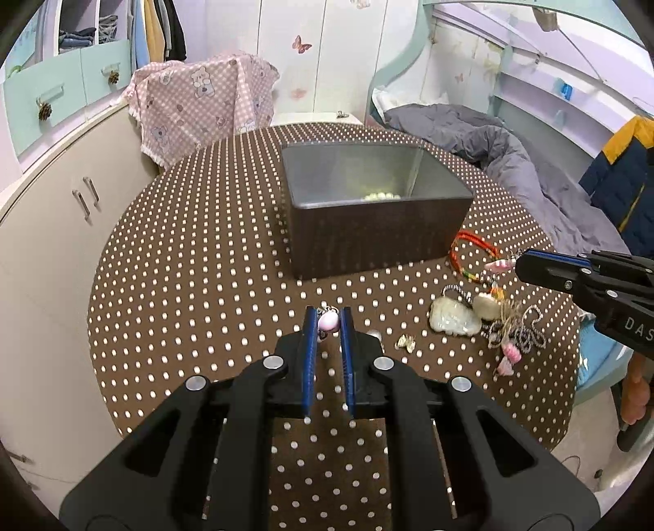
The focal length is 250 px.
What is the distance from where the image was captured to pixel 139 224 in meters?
0.21

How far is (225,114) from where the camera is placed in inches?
31.42

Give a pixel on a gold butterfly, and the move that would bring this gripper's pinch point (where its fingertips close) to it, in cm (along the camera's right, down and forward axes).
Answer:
(406, 343), offset (5.1, 2.4, 2.3)

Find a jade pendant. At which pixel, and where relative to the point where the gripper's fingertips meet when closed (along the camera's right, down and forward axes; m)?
(454, 322), offset (0.091, 0.015, 0.031)

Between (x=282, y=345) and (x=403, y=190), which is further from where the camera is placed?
(x=403, y=190)

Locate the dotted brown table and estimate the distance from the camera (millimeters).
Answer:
(204, 266), 187 millimeters

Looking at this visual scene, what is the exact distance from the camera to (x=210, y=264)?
0.19 meters

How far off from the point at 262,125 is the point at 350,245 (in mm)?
1266

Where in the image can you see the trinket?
[497,266]

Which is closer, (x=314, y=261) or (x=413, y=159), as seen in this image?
(x=314, y=261)

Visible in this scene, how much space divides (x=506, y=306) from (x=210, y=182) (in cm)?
32.7

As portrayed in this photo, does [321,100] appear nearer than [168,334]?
No

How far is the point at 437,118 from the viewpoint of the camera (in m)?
1.24

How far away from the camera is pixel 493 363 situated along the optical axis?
5.63 inches

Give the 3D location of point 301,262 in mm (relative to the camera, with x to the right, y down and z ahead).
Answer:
(-19, 6, 172)

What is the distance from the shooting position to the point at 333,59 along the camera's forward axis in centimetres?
126.8

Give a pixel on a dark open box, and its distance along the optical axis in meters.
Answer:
(376, 233), 0.168 meters

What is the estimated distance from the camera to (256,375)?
0.07 metres

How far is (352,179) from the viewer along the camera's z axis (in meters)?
0.24

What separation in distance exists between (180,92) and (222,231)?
0.89 metres

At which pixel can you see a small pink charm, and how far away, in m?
(328, 322), 0.121 m

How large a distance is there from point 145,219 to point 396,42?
5.938 feet

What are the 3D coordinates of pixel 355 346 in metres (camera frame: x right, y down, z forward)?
(0.010, 0.035, 0.089)
